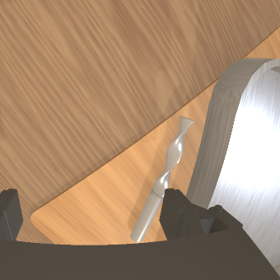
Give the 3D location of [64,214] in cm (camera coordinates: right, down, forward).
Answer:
(-5.2, 5.4, 13.9)

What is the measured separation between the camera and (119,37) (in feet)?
0.371

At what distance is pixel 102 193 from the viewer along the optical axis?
0.140 metres

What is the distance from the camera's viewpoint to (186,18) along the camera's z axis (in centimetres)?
11.8

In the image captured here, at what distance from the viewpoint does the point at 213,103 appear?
0.133 metres

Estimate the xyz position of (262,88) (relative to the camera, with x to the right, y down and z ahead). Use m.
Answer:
(0.094, -0.037, 0.142)

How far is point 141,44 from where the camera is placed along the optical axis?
11.7 centimetres

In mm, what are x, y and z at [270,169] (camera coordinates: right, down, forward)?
(121, 27, 171)

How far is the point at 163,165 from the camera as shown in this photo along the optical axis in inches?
5.67

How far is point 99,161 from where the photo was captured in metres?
0.134

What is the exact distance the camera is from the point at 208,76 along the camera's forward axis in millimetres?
134

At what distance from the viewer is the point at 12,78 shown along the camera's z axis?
10.5 cm
